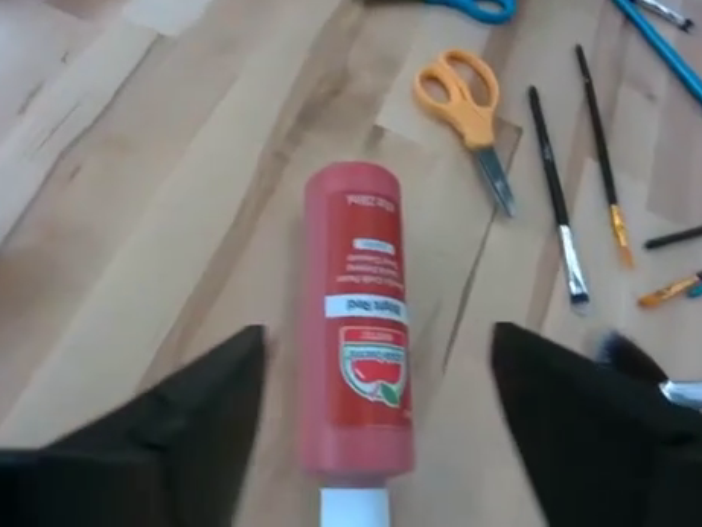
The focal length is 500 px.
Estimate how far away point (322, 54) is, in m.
0.315
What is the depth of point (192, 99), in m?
0.289
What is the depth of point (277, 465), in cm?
22.1
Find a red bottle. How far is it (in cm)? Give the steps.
Position in the image: (358, 322)
Edge pixels: (356, 162), (356, 485)
Size in the image = 485 - 162 = 323 px
True size: about 13.8 cm
Depth = focal length * true size / size in the image = 500 * 13.8 / 323 = 21.4 cm
